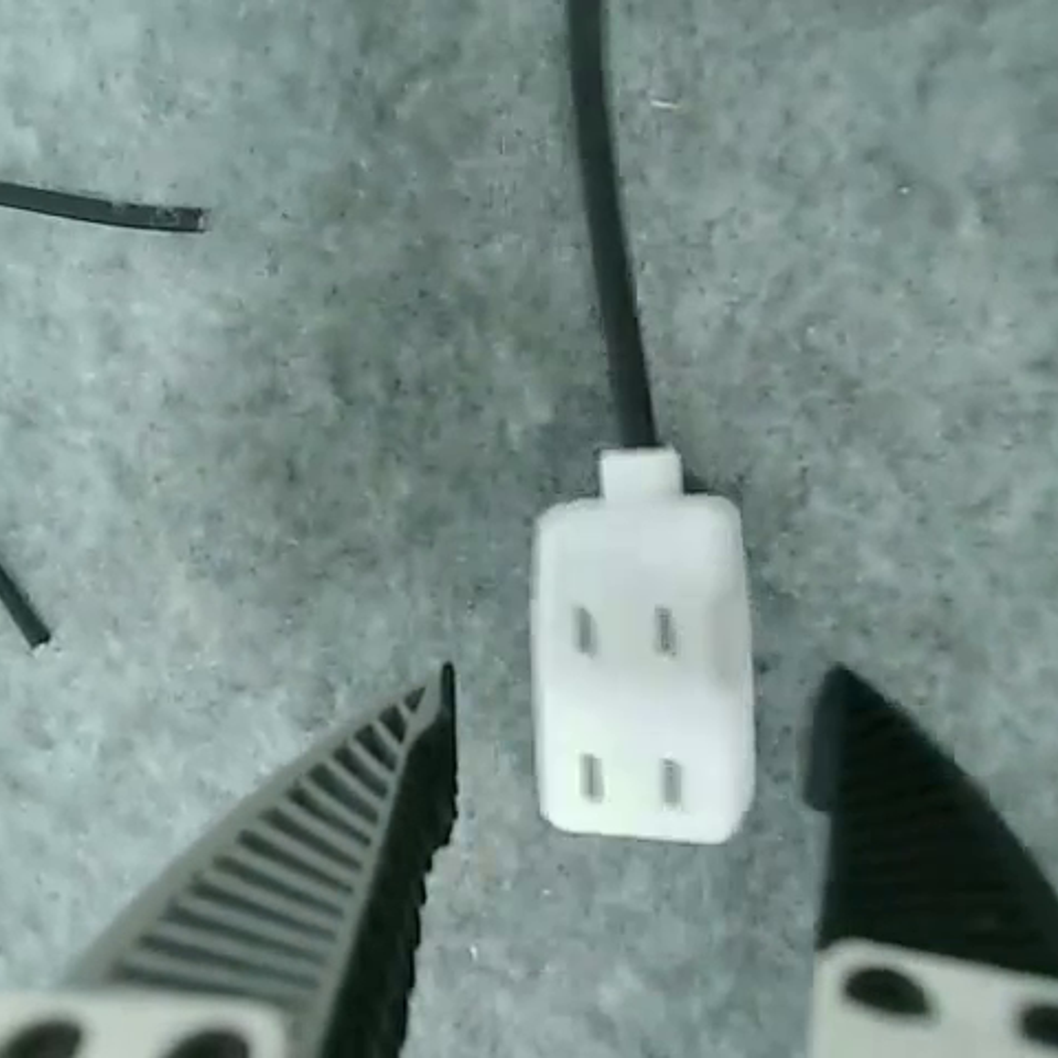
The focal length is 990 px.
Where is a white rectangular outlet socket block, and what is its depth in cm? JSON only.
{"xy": [642, 627], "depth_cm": 14.2}
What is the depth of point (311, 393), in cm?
17.0
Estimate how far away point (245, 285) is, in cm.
17.0
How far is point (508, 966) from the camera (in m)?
0.177
